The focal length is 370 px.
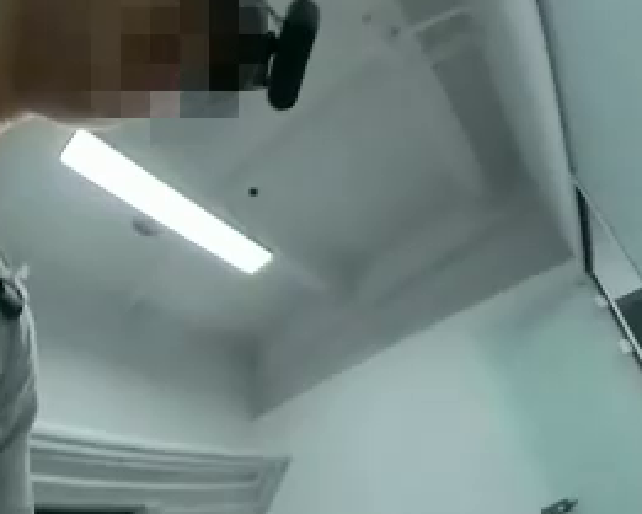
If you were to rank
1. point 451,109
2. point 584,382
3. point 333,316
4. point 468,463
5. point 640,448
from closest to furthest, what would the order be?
point 640,448
point 584,382
point 468,463
point 451,109
point 333,316

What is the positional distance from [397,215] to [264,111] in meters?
1.273

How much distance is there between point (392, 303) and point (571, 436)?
1.709 metres

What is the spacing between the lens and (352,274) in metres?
3.395

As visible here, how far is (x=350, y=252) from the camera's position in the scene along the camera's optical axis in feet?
10.795

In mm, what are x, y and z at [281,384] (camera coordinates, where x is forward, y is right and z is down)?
(3350, -391, 1094)

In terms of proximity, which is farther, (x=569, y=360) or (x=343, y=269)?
(x=343, y=269)

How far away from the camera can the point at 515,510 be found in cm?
159.3

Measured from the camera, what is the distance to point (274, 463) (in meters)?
2.916

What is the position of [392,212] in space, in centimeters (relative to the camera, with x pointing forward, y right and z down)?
(304.1, 54.4, -36.1)

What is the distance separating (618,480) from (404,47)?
269.7 centimetres

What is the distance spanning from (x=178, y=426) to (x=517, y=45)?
10.538ft

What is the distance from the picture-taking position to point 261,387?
3.511m

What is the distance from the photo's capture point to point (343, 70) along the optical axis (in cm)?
222.1

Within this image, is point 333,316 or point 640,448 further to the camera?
point 333,316

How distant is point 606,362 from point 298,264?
90.57 inches

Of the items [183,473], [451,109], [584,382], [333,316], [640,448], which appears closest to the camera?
[640,448]

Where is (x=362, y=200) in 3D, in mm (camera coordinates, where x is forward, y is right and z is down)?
(2923, 297, -425)

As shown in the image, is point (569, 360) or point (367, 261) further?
point (367, 261)

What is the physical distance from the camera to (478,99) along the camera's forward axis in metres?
2.390

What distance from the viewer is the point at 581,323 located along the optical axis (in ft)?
6.086

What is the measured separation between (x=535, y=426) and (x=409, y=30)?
2354 millimetres

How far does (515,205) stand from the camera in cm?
265.9
